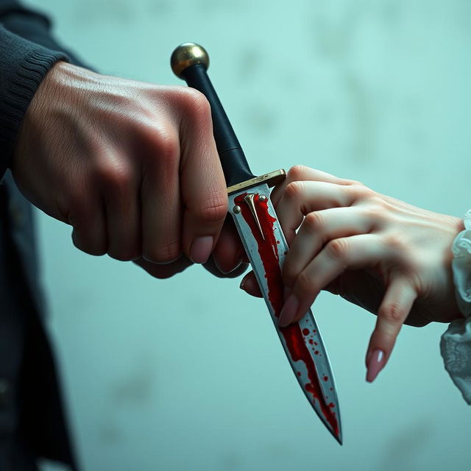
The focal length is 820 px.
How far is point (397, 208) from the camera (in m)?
0.45
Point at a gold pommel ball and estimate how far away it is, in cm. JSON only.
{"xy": [188, 57], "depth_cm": 48.1}
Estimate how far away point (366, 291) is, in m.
0.47
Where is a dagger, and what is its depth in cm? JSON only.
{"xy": [265, 243], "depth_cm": 45.0}
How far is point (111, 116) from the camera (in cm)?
42.5
